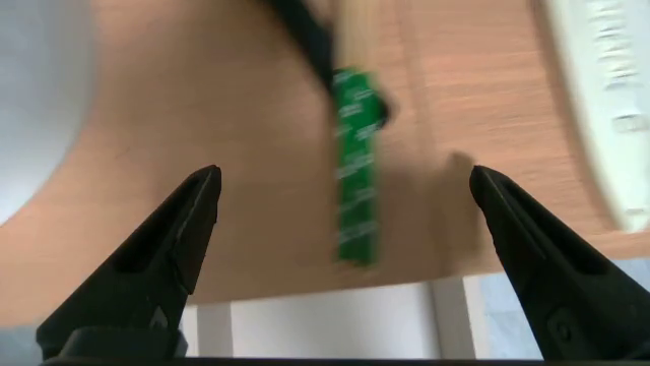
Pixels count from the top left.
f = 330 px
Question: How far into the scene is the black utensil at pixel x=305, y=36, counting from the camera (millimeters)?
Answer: It's 140 millimeters away.

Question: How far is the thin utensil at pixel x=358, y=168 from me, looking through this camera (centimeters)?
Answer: The camera is 12.4 centimeters from the thin utensil at pixel x=358, y=168.

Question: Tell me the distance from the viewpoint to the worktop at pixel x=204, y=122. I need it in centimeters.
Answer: The worktop at pixel x=204, y=122 sits about 13.9 centimeters away.

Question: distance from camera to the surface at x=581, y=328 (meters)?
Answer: Maybe 0.074 meters.

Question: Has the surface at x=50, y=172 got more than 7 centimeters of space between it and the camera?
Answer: yes

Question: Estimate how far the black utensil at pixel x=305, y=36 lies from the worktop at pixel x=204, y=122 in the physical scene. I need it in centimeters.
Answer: Roughly 5.6 centimeters in a straight line.

